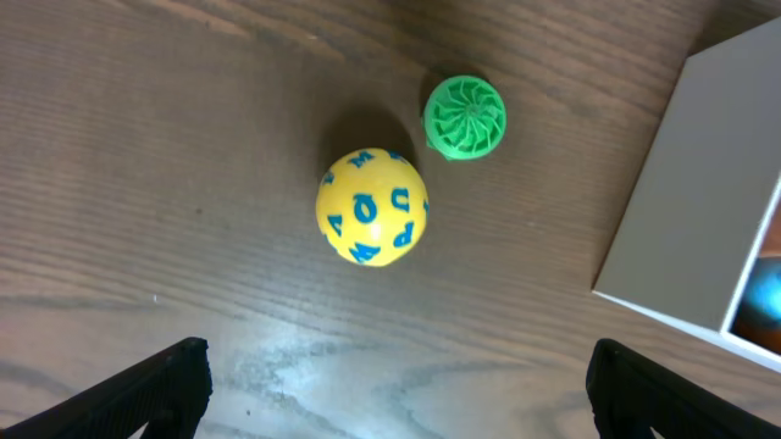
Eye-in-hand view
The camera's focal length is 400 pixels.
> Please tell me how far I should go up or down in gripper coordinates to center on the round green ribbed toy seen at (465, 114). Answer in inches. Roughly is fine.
Up by 1 in.
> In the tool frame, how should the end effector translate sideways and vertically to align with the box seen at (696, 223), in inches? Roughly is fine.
Right by 7 in and down by 1 in.
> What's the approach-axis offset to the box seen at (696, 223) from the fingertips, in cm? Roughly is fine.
12 cm.
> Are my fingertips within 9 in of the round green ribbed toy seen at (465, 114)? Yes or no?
Yes.
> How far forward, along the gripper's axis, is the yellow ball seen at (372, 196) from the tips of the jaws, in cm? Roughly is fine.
11 cm.
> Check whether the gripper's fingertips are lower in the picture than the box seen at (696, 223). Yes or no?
Yes.
